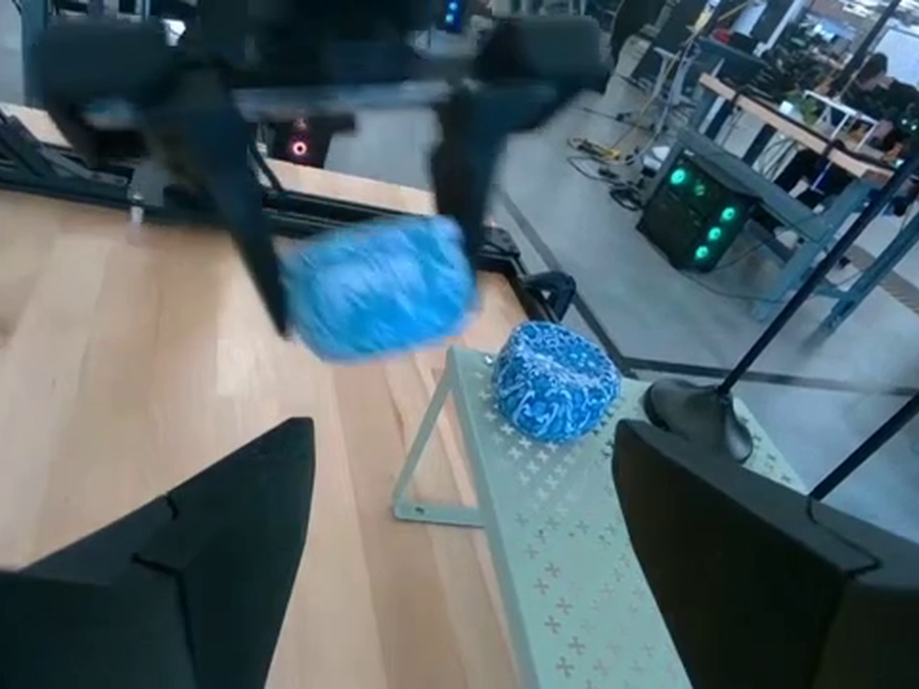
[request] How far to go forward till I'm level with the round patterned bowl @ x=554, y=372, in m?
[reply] 0.183
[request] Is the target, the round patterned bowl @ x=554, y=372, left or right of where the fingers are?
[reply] right
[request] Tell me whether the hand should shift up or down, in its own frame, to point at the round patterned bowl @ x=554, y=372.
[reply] down
